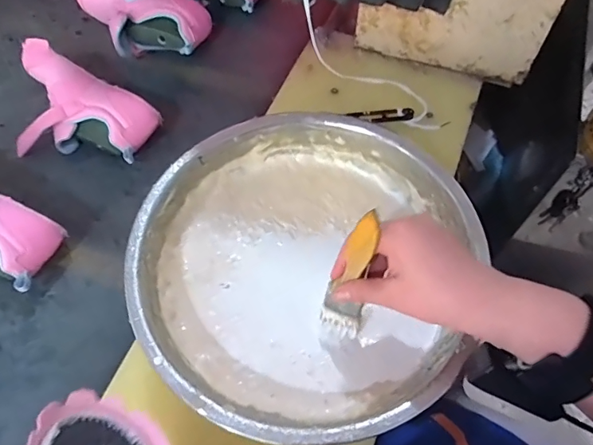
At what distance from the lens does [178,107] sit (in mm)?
728

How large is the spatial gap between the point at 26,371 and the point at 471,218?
0.511 m

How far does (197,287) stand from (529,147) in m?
1.013

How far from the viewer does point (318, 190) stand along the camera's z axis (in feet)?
1.784

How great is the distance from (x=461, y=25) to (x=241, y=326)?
49.9 cm

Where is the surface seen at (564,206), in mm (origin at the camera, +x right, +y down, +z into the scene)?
(444, -27, 769)

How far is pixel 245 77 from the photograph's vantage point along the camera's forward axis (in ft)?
2.512

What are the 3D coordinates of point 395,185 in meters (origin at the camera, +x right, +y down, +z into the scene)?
(0.115, -0.043, 0.538)

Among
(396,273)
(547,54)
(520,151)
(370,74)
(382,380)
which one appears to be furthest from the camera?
(520,151)

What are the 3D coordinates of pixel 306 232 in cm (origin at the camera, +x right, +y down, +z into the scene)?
(1.1, 1.1, 51.5)

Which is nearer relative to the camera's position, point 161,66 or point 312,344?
point 312,344

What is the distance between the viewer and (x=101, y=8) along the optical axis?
805 millimetres

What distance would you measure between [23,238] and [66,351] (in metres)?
0.140

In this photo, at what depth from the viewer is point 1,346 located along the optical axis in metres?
0.540

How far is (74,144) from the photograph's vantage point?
0.683m

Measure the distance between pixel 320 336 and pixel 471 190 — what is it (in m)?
0.911

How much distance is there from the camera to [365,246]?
14.24 inches

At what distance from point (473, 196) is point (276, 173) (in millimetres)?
840

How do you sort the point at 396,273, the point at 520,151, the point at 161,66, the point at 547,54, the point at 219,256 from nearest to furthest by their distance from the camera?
the point at 396,273, the point at 219,256, the point at 161,66, the point at 547,54, the point at 520,151

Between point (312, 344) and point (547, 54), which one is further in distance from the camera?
point (547, 54)

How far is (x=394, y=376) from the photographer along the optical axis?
0.441 meters

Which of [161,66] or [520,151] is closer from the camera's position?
[161,66]

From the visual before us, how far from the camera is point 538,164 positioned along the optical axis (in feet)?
3.790
